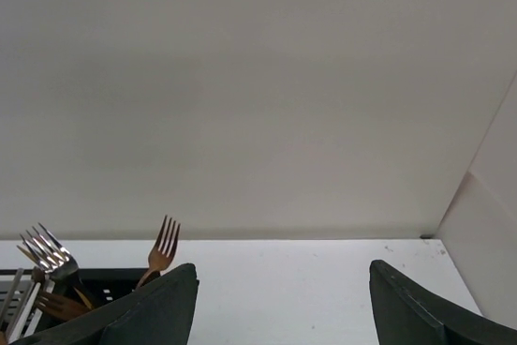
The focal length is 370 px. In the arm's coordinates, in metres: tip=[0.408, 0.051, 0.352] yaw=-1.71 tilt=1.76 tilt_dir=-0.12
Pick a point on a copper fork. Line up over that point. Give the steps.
Copper fork: pixel (161, 254)
Spot straight below the gripper: below the image
Gap right in the image ≈ -0.119 m
Gap up in the image ≈ 0.174 m
Image right, in the arm's axes = (cos(yaw), sin(yaw)) = (cos(-1.71), sin(-1.71)) = (-0.139, -0.990)
Image up, in the arm's axes = (-sin(yaw), cos(yaw)) = (0.990, -0.139)
Move = gap right × image right + gap up × image up = -0.119 × (-0.139, -0.990) + 0.174 × (0.990, -0.139) = (0.189, 0.094) m
Goal = tip + move = (0.408, 0.051) + (0.189, 0.094) = (0.597, 0.145) m
Length of the move = √(0.189² + 0.094²) = 0.211 m
Already lined up (within 0.02 m)? 0.211 ≥ 0.02, so no
